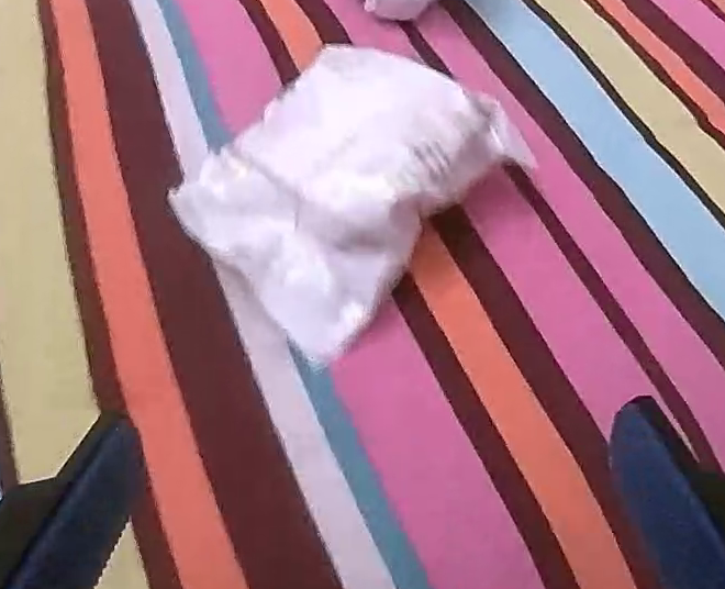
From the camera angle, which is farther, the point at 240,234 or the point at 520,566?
the point at 240,234

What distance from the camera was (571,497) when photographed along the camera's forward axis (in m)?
0.182

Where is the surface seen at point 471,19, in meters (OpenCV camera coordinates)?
(0.053, -0.133, 0.305)

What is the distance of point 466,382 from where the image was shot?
0.660 feet

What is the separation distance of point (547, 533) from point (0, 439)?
0.162 meters

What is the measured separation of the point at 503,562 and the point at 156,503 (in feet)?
0.316

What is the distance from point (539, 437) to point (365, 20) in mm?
208

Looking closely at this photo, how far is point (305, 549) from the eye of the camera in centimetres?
17.2

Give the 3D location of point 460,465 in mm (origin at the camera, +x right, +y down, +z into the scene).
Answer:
(28, 49, 187)

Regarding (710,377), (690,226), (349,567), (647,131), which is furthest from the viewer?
(647,131)

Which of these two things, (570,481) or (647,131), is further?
(647,131)

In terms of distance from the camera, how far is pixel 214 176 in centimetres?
22.2

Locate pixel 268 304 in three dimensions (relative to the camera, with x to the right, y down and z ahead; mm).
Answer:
(-29, 3, 205)

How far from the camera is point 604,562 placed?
0.173m

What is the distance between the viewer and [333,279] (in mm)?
204

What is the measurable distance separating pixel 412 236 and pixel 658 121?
14.8 cm

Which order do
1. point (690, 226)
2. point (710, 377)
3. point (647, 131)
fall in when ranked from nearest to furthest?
point (710, 377)
point (690, 226)
point (647, 131)

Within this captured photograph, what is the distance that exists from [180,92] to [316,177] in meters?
0.100

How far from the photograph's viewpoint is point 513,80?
28.2 cm

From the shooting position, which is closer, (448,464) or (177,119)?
(448,464)

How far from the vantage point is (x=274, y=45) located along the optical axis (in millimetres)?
286

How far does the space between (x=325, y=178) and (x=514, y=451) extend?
0.099 metres

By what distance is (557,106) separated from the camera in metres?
0.275
